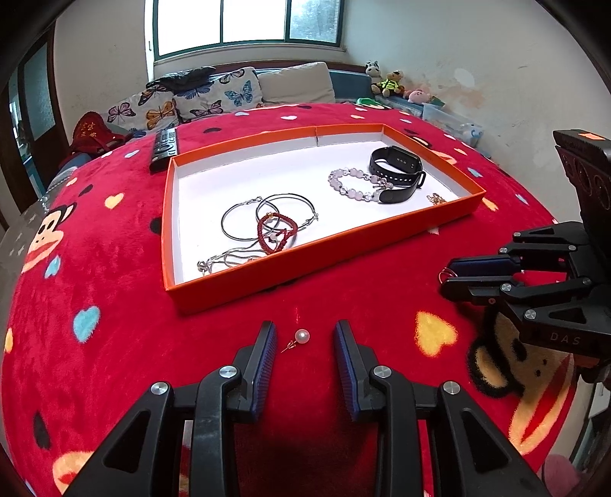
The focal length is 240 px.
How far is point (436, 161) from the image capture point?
0.242 m

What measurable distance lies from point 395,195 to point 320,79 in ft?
6.030

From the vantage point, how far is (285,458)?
0.284ft

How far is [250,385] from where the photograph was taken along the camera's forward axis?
3.05 inches

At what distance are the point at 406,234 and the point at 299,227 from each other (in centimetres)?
8.5

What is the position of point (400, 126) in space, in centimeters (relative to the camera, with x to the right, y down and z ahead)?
(20.6, -30.3, 41.6)

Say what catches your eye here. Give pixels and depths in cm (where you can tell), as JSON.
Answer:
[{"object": "chain", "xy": [225, 262]}, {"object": "blanket", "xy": [114, 344], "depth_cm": 11.3}, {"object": "cord bracelet", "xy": [275, 232]}, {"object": "remote", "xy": [164, 149], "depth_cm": 26.3}]

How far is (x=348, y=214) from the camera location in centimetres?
19.9

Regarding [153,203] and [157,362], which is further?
[153,203]

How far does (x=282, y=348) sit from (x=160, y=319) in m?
0.082

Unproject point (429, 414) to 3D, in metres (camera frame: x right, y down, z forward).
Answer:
(0.046, 0.055, 0.066)

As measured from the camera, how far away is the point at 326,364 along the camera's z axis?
0.392 feet

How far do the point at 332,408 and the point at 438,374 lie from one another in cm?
6.7

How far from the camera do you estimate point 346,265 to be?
0.533 ft

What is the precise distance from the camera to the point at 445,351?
4.85 inches

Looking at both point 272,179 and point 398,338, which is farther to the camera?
point 272,179

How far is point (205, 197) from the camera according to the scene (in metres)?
0.212

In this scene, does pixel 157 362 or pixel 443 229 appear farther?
pixel 443 229
